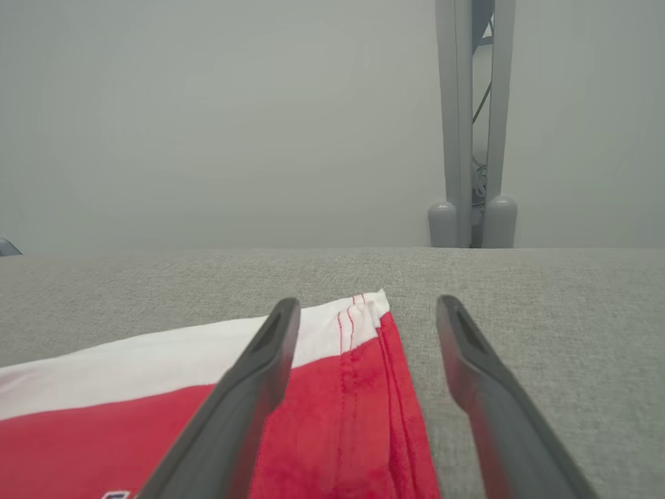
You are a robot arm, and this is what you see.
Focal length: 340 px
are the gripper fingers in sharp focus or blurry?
The gripper fingers look blurry.
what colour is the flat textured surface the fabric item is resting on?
It's grey.
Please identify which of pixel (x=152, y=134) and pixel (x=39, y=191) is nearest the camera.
Pixel (x=152, y=134)
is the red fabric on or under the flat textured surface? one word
On
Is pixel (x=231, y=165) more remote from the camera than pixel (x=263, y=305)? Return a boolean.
True
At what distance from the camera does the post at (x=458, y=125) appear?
15.7 in
